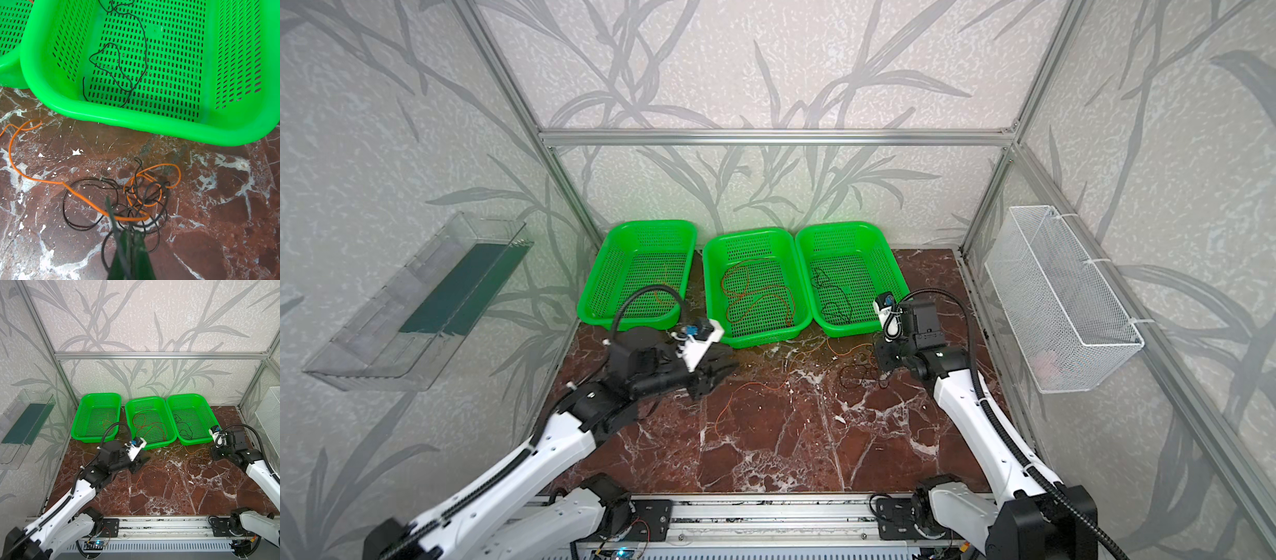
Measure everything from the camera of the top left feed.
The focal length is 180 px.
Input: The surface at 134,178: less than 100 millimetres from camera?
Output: no
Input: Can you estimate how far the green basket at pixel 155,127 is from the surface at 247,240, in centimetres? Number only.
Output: 20.0
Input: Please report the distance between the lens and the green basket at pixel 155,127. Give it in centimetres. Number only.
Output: 16.2
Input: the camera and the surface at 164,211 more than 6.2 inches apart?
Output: yes
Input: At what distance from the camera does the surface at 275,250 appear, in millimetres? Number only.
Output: 243
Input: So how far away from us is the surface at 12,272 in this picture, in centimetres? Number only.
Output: 21.0
